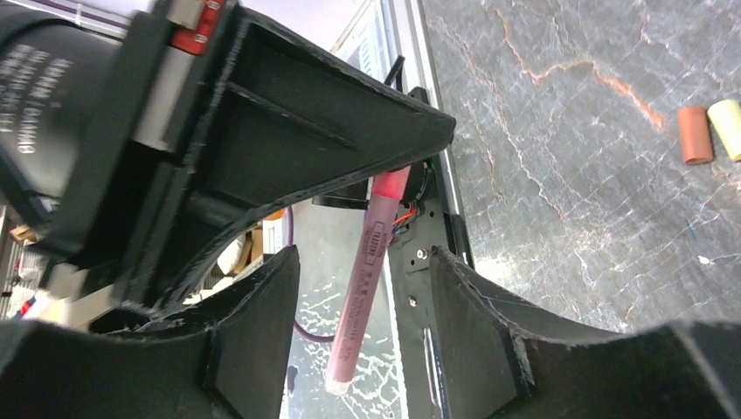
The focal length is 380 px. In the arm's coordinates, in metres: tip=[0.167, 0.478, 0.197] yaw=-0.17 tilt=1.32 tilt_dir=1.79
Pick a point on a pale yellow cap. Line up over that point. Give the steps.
Pale yellow cap: pixel (723, 113)
Going straight down, the gripper lands at: (364, 253)
Gap right in the image ≈ 0.080 m
Gap up in the image ≈ 0.077 m
Image right, in the arm's axes = (cos(yaw), sin(yaw)) = (cos(-0.17), sin(-0.17)) = (0.986, -0.169)
Image up, in the arm's axes = (-sin(yaw), cos(yaw)) = (0.169, 0.986)
Move = gap right × image right + gap up × image up = 0.080 × (0.986, -0.169) + 0.077 × (0.169, 0.986) = (0.092, 0.062) m
New position = tip + move = (0.167, 0.478) + (0.092, 0.062) = (0.259, 0.540) m
Length of the move = √(0.092² + 0.062²) = 0.111 m
Lined up already (within 0.02 m)? 0.111 ≥ 0.02, so no
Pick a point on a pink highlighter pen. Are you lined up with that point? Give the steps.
Pink highlighter pen: pixel (390, 183)
Going straight down, the gripper lands at: (364, 253)
Gap right in the image ≈ 0.013 m
Gap up in the image ≈ 0.026 m
Image right, in the arm's axes = (cos(yaw), sin(yaw)) = (cos(-0.17), sin(-0.17)) = (0.986, -0.169)
Image up, in the arm's axes = (-sin(yaw), cos(yaw)) = (0.169, 0.986)
Move = gap right × image right + gap up × image up = 0.013 × (0.986, -0.169) + 0.026 × (0.169, 0.986) = (0.017, 0.023) m
New position = tip + move = (0.167, 0.478) + (0.017, 0.023) = (0.184, 0.501) m
Length of the move = √(0.017² + 0.023²) = 0.029 m
Lined up (within 0.02 m)? 0.029 ≥ 0.02, so no
